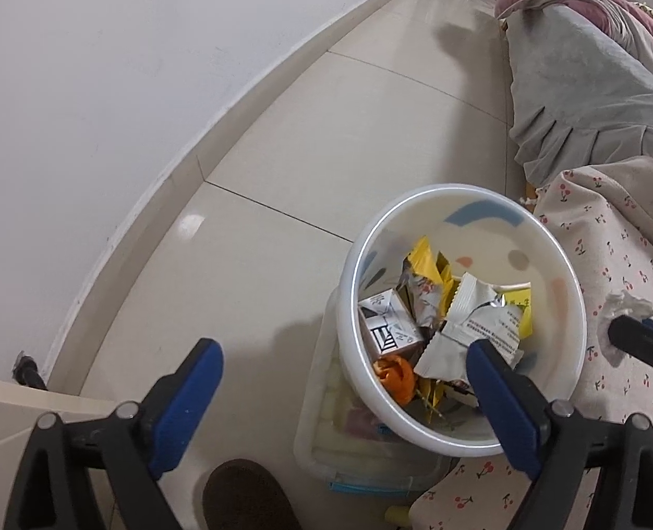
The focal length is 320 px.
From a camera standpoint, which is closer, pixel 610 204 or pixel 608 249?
pixel 608 249

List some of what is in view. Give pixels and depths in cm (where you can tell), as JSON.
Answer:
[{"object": "white trash bin", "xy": [579, 336], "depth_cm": 17.4}, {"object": "dark slipper", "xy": [253, 518], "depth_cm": 28.2}, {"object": "pale tiled floor", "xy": [274, 221], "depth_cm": 54.4}, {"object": "grey blanket", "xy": [602, 91]}, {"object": "grey foil packet", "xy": [497, 322], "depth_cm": 19.4}, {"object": "bed", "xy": [633, 253]}]

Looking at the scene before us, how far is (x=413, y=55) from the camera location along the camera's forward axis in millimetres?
858

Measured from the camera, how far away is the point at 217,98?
1.617 ft

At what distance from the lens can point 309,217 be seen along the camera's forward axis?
0.555 metres

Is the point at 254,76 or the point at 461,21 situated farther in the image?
the point at 461,21

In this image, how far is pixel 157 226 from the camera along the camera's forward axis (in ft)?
1.578

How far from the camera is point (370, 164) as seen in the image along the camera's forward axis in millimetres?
621

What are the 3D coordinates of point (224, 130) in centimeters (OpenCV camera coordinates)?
(-19.6, -25.3, 55.0)

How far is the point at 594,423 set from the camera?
0.173 feet

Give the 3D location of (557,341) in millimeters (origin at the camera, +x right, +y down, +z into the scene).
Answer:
(177, 60, 195)

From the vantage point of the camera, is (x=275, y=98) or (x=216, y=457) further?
(x=275, y=98)

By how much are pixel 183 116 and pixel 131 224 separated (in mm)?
186

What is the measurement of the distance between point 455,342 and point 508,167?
2.217 feet

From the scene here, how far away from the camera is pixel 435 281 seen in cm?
18.6

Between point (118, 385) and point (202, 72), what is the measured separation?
50.9 cm

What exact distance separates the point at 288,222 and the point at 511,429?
50.6cm

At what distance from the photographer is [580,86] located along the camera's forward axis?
358 millimetres
